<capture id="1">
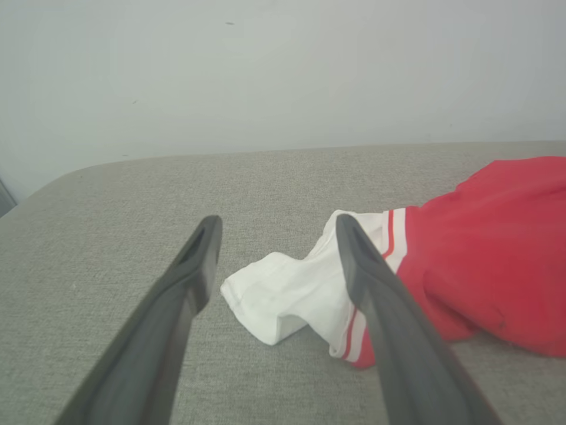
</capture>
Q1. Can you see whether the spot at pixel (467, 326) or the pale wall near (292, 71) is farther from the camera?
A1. pale wall near (292, 71)

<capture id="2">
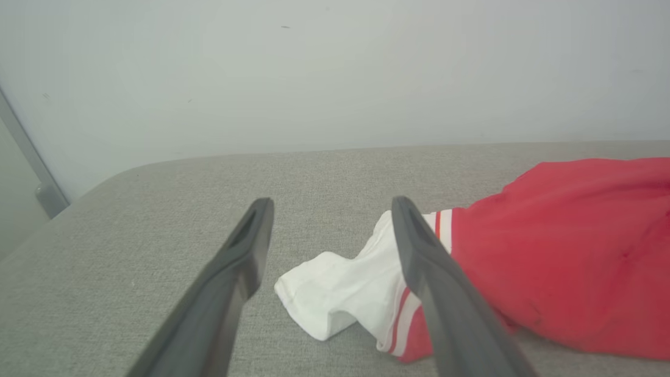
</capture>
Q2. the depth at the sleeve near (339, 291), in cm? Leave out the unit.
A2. 20.5

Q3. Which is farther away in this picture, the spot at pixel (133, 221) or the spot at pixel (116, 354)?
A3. spot at pixel (133, 221)

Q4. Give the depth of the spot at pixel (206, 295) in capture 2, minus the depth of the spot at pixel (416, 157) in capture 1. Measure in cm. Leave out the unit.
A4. -30.8

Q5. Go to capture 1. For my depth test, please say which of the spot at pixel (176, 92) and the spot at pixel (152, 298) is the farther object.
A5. spot at pixel (176, 92)

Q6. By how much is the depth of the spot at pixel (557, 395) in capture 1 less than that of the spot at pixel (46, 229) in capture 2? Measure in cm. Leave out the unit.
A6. 20.5

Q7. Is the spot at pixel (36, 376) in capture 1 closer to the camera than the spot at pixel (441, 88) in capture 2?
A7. yep

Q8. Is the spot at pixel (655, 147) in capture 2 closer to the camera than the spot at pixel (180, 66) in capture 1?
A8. yep

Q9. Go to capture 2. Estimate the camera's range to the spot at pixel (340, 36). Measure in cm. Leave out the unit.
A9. 52.4

